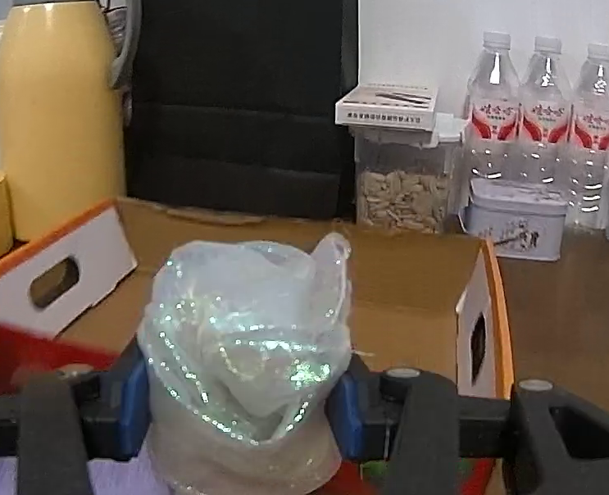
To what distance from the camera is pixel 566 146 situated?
0.642 metres

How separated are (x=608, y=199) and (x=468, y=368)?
1.349 ft

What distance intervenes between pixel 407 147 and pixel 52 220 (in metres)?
0.369

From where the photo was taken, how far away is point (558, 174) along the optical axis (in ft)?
2.152

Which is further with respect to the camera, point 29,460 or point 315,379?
point 315,379

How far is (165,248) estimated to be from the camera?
0.527 meters

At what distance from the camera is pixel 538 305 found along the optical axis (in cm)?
51.7

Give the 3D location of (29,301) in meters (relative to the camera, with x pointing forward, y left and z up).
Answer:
(0.399, 0.193, -0.041)

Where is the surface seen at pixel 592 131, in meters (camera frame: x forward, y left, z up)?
(0.625, -0.327, 0.124)

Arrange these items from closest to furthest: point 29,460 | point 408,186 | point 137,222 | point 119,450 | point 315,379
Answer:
point 29,460 < point 119,450 < point 315,379 < point 137,222 < point 408,186

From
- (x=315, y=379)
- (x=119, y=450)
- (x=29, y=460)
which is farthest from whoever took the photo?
(x=315, y=379)

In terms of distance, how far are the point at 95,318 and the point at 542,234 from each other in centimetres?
43.9

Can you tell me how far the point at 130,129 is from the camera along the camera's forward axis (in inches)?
27.34

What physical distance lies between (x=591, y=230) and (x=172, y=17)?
0.557 m

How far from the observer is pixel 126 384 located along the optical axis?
0.104m

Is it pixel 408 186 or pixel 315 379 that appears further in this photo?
pixel 408 186

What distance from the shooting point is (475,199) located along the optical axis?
60.5 centimetres

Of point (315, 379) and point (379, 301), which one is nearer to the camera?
point (315, 379)

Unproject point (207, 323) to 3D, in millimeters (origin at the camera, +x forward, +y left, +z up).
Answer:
(118, 19, -15)

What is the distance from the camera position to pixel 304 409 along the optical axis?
114 millimetres

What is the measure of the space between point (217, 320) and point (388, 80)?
64.1 cm

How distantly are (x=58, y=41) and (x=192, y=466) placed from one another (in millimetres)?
526

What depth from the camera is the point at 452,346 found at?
447mm
